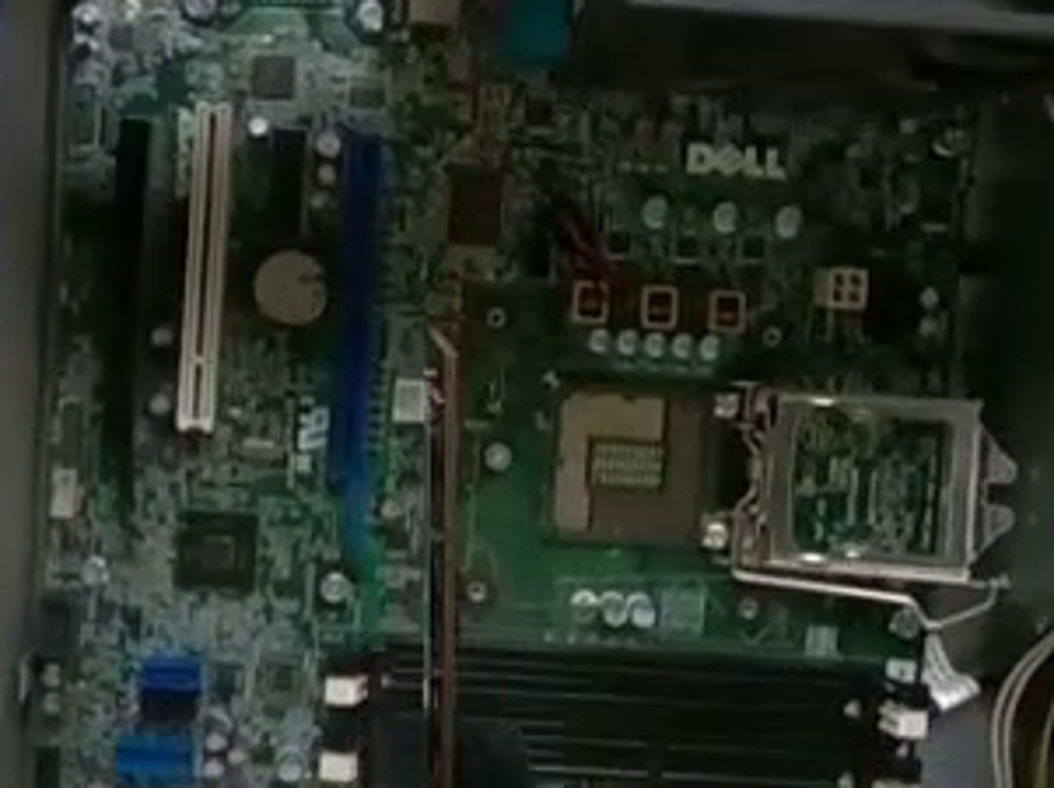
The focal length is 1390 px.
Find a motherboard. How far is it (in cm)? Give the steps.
Pixel: (453, 334)
Edges: (51, 401), (1001, 464)
Size in the image = sqrt((1001 - 51)^2 + (464 - 401)^2) = 952 px
Physical size ≈ 24.9 cm
Depth = focal length * physical size / size in the image = 1390 * 24.9 / 952 = 36.4 cm
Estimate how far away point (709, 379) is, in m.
0.375
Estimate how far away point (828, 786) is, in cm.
37.8
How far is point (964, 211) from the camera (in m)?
0.376
